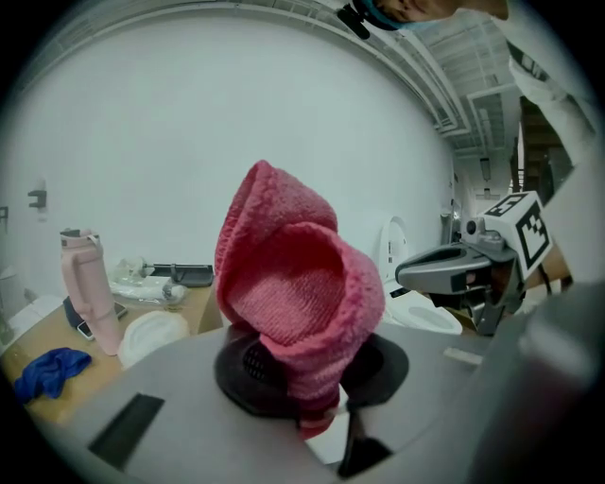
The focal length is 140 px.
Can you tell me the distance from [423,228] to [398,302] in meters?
1.029

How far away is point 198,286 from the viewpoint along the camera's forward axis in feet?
1.619

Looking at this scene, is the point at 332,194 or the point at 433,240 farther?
the point at 433,240

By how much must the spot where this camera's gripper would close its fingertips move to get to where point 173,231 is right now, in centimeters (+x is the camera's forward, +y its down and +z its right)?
(39.3, -9.4, -58.6)

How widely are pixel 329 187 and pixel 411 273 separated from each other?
0.718 metres

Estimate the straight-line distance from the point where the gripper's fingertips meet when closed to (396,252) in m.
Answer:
1.122

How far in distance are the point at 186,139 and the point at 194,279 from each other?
63.3cm

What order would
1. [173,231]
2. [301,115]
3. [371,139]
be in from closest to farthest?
[173,231]
[301,115]
[371,139]

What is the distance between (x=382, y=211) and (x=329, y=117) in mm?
732

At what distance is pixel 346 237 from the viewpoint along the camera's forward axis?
0.851 m

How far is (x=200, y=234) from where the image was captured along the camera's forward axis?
0.555 metres

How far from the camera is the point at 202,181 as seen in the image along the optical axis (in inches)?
20.70

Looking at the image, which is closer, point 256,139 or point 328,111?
point 256,139

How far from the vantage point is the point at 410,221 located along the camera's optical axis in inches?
45.60

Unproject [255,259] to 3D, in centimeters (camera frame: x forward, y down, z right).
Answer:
(6.5, 0.9, -2.3)

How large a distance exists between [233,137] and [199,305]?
71.3 cm

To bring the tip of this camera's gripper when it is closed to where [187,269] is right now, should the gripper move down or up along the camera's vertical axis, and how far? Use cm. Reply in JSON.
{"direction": "down", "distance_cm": 8.3}

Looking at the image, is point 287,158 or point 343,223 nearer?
point 287,158

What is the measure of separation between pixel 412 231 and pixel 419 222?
17.2cm

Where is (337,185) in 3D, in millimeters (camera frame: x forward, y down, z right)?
(791, -319, 199)

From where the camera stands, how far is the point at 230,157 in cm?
55.4

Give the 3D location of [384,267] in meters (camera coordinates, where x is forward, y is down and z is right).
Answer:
(0.849, 0.175, 0.524)

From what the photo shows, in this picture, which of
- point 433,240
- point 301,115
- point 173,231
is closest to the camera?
point 173,231

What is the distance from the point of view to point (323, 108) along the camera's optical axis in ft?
2.240

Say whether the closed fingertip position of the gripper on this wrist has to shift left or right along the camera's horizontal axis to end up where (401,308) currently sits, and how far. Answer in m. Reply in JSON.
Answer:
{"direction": "right", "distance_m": 0.608}

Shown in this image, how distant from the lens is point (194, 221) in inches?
21.12

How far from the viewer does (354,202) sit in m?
0.844
